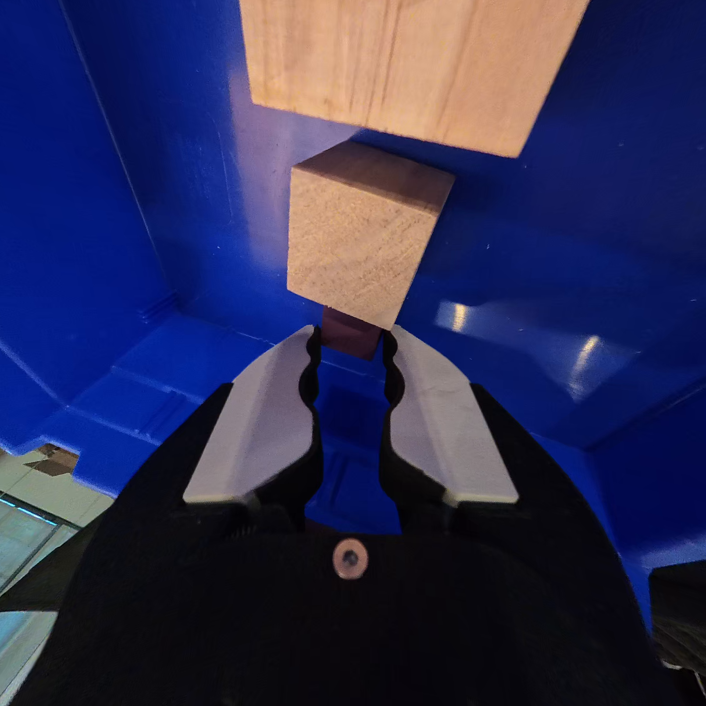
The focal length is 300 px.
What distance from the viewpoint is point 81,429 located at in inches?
5.59

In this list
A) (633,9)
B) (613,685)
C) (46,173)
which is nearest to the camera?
(613,685)

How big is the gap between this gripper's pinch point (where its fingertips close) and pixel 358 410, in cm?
4.9

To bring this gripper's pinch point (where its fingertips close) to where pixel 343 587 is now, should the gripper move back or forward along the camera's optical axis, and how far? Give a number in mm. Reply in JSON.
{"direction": "back", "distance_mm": 97}

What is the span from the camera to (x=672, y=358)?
116mm

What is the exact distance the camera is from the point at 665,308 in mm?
104

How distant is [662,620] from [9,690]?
17.529 ft

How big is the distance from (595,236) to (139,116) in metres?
0.172

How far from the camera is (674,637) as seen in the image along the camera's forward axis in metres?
0.207

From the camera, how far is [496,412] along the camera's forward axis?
0.082m

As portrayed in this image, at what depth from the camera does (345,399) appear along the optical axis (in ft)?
0.557

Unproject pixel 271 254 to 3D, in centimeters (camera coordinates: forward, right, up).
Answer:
(14.1, -3.9, 4.7)

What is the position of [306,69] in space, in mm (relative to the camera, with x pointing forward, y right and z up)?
(49, -8, 47)

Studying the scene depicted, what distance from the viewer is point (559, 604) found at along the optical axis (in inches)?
1.74

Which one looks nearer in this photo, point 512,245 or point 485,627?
point 485,627

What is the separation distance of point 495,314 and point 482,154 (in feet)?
0.198

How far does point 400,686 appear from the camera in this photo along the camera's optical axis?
0.037 m

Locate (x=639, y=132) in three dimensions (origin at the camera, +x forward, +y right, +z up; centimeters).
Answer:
(7.8, 7.6, 5.8)

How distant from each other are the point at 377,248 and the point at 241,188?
0.080 m

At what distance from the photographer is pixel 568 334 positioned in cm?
12.2

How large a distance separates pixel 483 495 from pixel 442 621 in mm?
26

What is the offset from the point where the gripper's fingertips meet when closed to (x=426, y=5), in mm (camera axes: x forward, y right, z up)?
(-102, 10, 38)

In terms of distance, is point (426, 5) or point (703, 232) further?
point (703, 232)

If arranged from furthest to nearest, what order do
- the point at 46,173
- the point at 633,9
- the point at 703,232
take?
the point at 46,173 → the point at 703,232 → the point at 633,9

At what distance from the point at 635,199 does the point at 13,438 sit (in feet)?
0.826

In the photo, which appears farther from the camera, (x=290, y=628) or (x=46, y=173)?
(x=46, y=173)

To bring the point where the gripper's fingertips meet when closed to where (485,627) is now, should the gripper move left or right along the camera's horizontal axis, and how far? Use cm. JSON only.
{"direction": "right", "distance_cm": 1.9}
